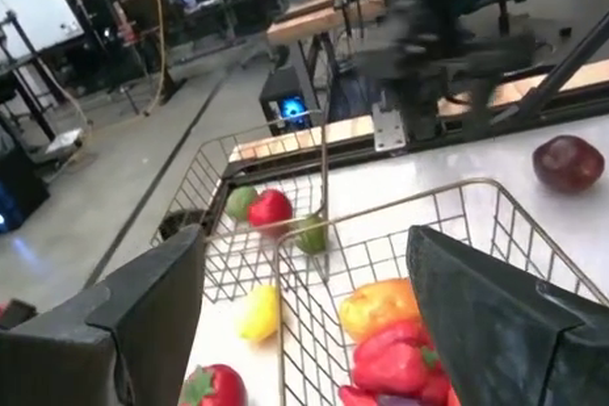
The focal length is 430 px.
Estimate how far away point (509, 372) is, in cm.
6.8
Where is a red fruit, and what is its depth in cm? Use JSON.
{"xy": [567, 158], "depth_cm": 48.4}
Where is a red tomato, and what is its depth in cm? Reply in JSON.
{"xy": [214, 386], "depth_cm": 37.7}
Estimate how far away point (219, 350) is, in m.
0.495
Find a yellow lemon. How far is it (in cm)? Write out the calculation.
Pixel: (257, 319)
Edges: (258, 287), (258, 342)
Apparent size = 342 - 287 = 55 px
Physical size ≈ 5.9 cm
Depth = focal length × physical size / apparent size = 430 × 5.9 / 55 = 46.1 cm
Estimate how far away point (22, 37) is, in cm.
377.3
